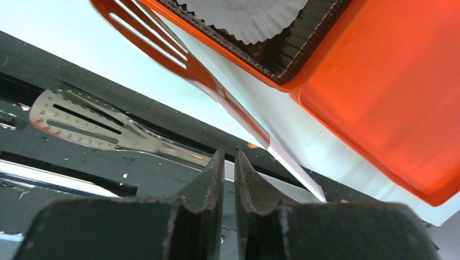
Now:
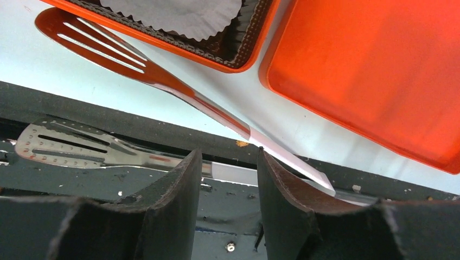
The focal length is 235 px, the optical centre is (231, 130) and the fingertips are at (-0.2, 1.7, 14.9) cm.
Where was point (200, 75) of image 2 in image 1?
[234, 76]
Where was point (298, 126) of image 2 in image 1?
[311, 140]
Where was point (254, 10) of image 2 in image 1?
[314, 29]
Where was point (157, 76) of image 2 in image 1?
[198, 74]
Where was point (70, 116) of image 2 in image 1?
[87, 87]
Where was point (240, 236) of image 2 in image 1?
[230, 232]
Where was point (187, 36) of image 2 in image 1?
[236, 37]
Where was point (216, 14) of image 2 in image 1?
[267, 18]
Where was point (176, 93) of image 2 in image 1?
[213, 94]
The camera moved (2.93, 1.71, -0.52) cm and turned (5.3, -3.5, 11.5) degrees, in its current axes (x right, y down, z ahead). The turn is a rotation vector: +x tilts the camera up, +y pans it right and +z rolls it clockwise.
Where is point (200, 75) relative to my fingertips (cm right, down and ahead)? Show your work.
Same point in image 1: (234, 76)
Lens distortion: small
With the camera's turn undone = (234, 76) rotated by (-5.3, 3.5, -11.5) degrees = (240, 97)
Disparity in x = 240 - 200 = 40 px
Pixels from centre = 240 - 231 = 9 px
Depth = (focal length * move right - pixels from centre * move ahead) / disparity = (235 * 2.93 - 9 * (-0.52)) / 40 = (688.55 - (-4.68)) / 40 = 693.23 / 40 = 17.3 cm
Right of the camera = (x - centre x) * depth / focal length = (200 - 231) * 17.3 / 235 = -2.3 cm
Down from the camera = (y - centre y) * depth / focal length = (75 - 130) * 17.3 / 235 = -4.0 cm
Offset = (right, down, depth) - fingertips = (-2.3, -4.0, 17.3) - (-0.2, 1.7, 14.9) = (-2.1, -5.7, 2.4) cm
Is that point where the fingertips would close? no
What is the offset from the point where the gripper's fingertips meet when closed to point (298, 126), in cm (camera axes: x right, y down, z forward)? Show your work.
Same point in image 1: (311, 140)
Lens distortion: small
With the camera's turn undone = (311, 140) rotated by (-5.3, 3.5, -11.5) degrees = (330, 144)
Disparity in x = 330 - 298 = 32 px
Pixels from centre = 330 - 231 = 99 px
Depth = (focal length * move right - pixels from centre * move ahead) / disparity = (235 * 2.93 - 99 * (-0.52)) / 32 = (688.55 - (-51.48)) / 32 = 740.03 / 32 = 23.1 cm
Right of the camera = (x - centre x) * depth / focal length = (298 - 231) * 23.1 / 235 = 6.6 cm
Down from the camera = (y - centre y) * depth / focal length = (126 - 130) * 23.1 / 235 = -0.4 cm
Offset = (right, down, depth) - fingertips = (6.6, -0.4, 23.1) - (-0.2, 1.7, 14.9) = (6.8, -2.1, 8.2) cm
Is that point where the fingertips would close? no
